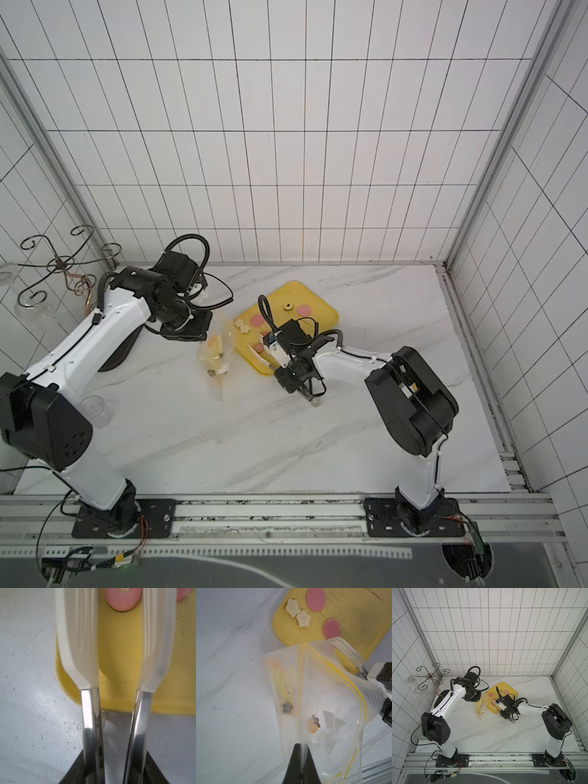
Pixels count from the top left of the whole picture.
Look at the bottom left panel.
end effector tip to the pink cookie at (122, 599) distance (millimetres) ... 117
